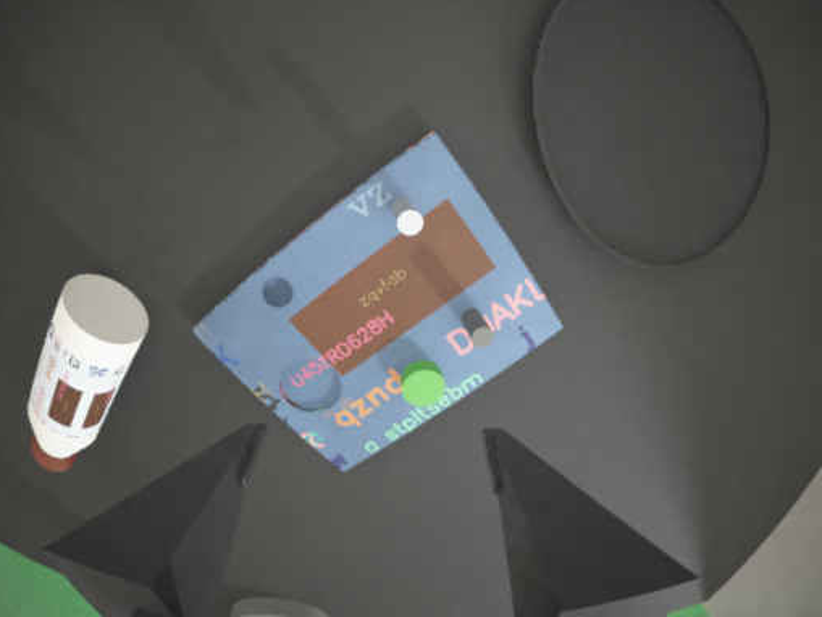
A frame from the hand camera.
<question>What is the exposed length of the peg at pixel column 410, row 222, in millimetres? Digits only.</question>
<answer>32</answer>
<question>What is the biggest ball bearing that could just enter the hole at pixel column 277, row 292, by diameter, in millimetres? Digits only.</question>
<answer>14</answer>
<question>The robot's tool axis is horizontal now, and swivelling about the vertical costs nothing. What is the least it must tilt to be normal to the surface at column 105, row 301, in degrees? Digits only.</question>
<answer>0</answer>
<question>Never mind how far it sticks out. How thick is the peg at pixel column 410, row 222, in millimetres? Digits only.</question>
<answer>8</answer>
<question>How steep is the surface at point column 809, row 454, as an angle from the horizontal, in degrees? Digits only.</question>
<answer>0</answer>
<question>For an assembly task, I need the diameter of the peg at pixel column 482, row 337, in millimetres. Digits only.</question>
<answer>9</answer>
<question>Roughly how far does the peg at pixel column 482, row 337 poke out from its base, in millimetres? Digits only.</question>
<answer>20</answer>
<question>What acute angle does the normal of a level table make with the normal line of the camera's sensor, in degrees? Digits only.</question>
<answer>23</answer>
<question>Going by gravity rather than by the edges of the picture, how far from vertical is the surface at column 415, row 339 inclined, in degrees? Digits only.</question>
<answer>90</answer>
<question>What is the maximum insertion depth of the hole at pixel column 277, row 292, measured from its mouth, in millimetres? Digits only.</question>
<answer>5</answer>
